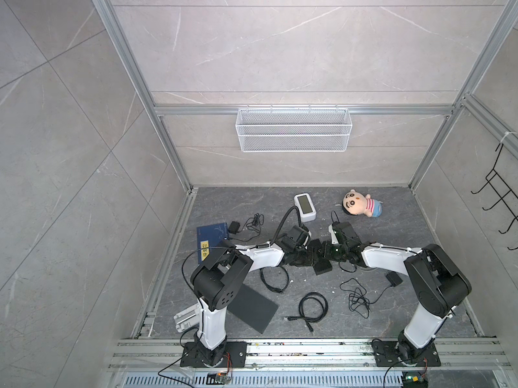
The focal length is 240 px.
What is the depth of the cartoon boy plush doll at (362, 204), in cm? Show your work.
Physical size ≈ 18.1 cm
Edge pixels: (343, 199), (382, 210)
Size in pixels = √((382 - 343)² + (210 - 199)²) = 41 px
Distance from the camera = focal length × physical size / size in pixels = 240 × 18.1 / 41 = 106.0 cm
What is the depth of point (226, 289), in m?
0.492
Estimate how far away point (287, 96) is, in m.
0.913
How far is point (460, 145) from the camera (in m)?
0.957
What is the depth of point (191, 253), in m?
0.988
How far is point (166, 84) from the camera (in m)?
0.879
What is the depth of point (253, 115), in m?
0.936
